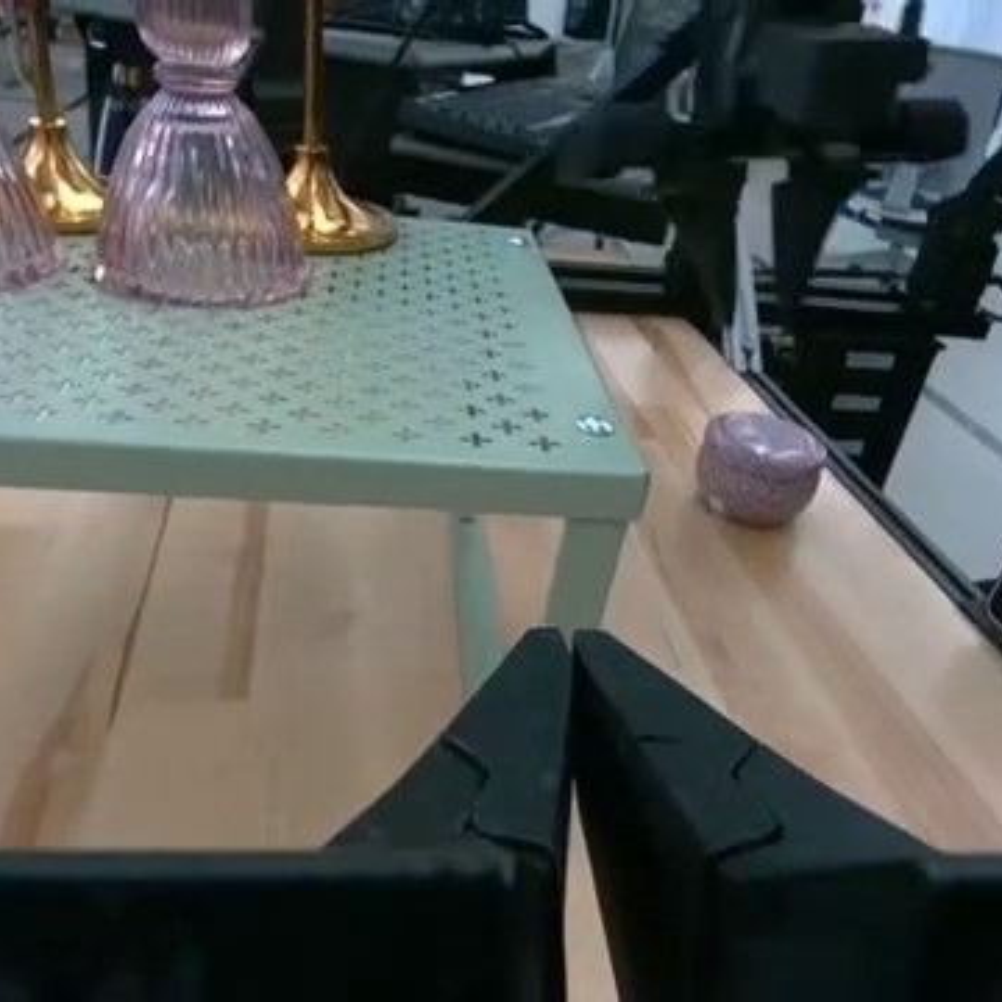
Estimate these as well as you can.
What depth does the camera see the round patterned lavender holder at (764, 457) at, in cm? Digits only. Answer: 44.5
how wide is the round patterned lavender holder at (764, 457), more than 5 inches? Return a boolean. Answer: false
